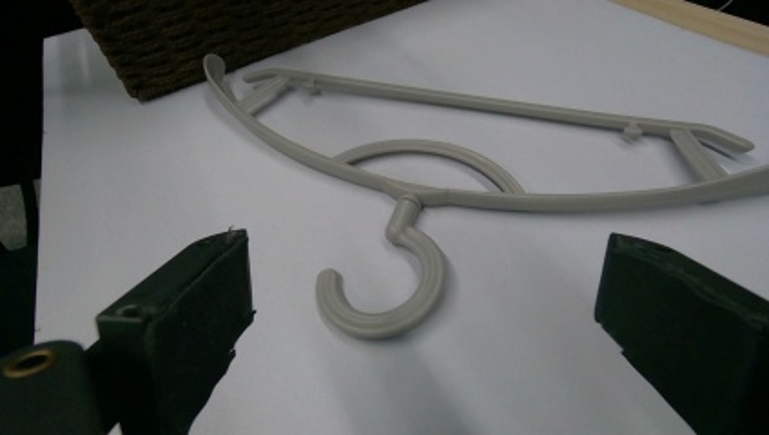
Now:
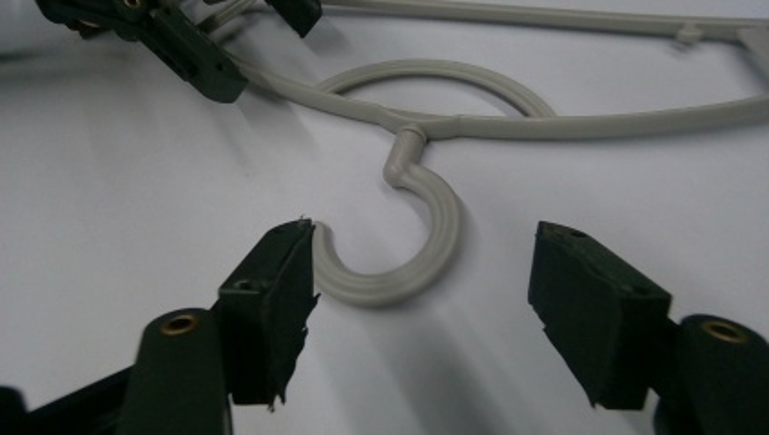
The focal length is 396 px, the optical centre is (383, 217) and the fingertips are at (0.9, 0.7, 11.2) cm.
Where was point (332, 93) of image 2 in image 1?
[346, 164]
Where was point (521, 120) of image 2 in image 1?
[498, 194]
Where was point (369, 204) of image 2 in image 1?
[373, 257]
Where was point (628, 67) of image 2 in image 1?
[585, 154]
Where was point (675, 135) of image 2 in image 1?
[620, 211]
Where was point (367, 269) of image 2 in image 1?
[369, 308]
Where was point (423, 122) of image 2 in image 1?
[419, 192]
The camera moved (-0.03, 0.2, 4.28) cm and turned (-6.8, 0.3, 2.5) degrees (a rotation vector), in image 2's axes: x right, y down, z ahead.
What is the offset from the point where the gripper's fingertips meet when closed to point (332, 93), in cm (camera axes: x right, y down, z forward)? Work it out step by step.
Match in image 1: (346, 164)
Lens distortion: small
With the camera's turn undone = (346, 164) rotated by (6.8, -0.3, -2.5) degrees = (340, 117)
Shift in y = 117 − 93 = 24 px
Pixels from centre = 117 − 217 = -100 px
Depth = (focal length × move down − pixels from centre × move ahead) ÷ shift = (396 × 0.2 − (-100) × 4.28) ÷ 24 = (79.2 − (-428)) ÷ 24 = 507.2 ÷ 24 = 21.1 cm
Right of the camera = (x − centre x) × depth ÷ focal length = (332 − 383) × 21.1 ÷ 396 = -2.7 cm
Down from the camera = (y − centre y) × depth ÷ focal length = (93 − 217) × 21.1 ÷ 396 = -6.6 cm
From the fingertips = (right, down, depth) − fingertips = (-2.7, -6.6, 21.1) − (0.9, 0.7, 11.2) = (-3.6, -7.3, 9.9) cm
Is that point where the fingertips would close? no
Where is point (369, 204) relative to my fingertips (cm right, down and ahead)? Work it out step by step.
Match in image 1: (373, 257)
Lens distortion: small
With the camera's turn undone = (373, 257) rotated by (6.8, -0.3, -2.5) degrees = (372, 210)
Shift in y = 210 − 204 = 6 px, too small to triangulate
Depth by eye ≈ 17.1 cm
Right of the camera = (x − centre x) × depth ÷ focal length = (369 − 383) × 17.1 ÷ 396 = -0.6 cm
Down from the camera = (y − centre y) × depth ÷ focal length = (204 − 217) × 17.1 ÷ 396 = -0.6 cm
From the fingertips = (right, down, depth) − fingertips = (-0.6, -0.6, 17.1) − (0.9, 0.7, 11.2) = (-1.5, -1.3, 5.9) cm
Is that point where the fingertips would close? no
